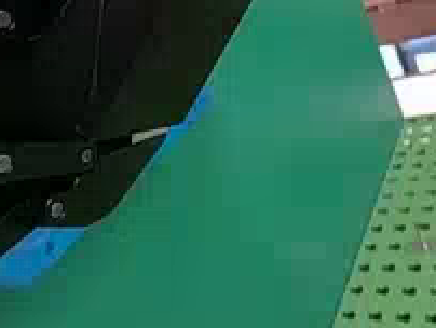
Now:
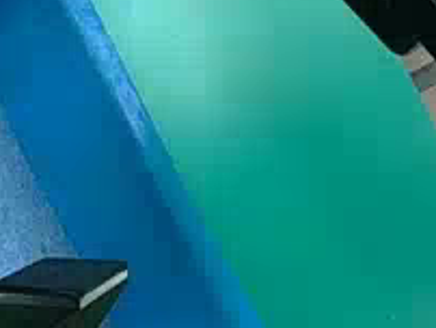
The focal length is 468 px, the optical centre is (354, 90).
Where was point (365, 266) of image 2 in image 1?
[257, 28]
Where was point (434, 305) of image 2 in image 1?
[310, 68]
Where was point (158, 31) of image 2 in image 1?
out of view
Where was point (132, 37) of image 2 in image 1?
out of view
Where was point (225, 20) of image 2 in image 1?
out of view
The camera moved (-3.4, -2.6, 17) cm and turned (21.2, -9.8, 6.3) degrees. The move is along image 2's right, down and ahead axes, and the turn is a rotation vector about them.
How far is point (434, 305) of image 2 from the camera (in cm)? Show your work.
Match in image 1: (310, 68)
Lens distortion: small
With the camera's turn undone = (310, 68) rotated by (-21.2, 9.8, -6.3) degrees = (399, 247)
Shift in y = 247 - 305 = -58 px
Pixels from centre = 247 - 90 = 157 px
Depth = (focal length · move down - pixels from centre · move ahead) / shift = (468 · (-2.6) - 157 · 17) / (-58) = (-1216.8 - 2669) / (-58) = -3885.8 / (-58) = 67.0 cm
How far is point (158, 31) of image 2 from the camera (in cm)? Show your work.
Match in image 1: out of view, so can't triangulate
Estimated depth ≈ 46.8 cm
